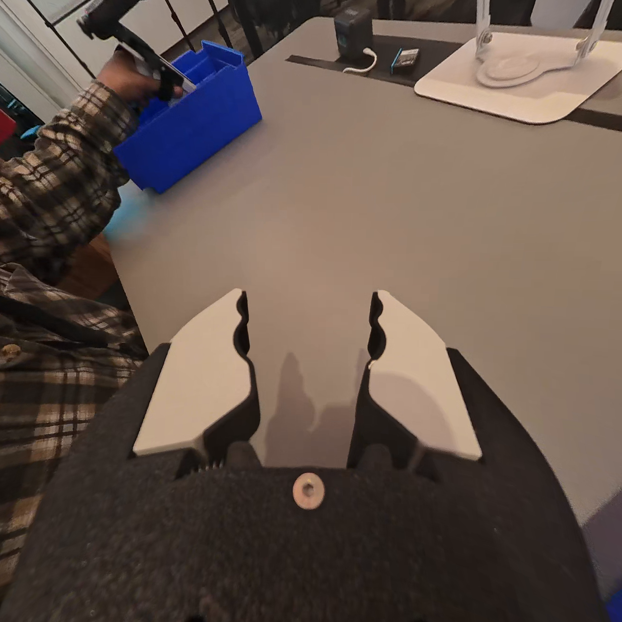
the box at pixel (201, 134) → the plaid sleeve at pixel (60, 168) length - 9 in
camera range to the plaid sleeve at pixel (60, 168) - 16 in
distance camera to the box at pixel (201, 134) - 20 in
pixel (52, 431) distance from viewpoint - 10 in
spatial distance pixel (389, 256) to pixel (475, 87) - 12 in
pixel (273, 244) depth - 15 in
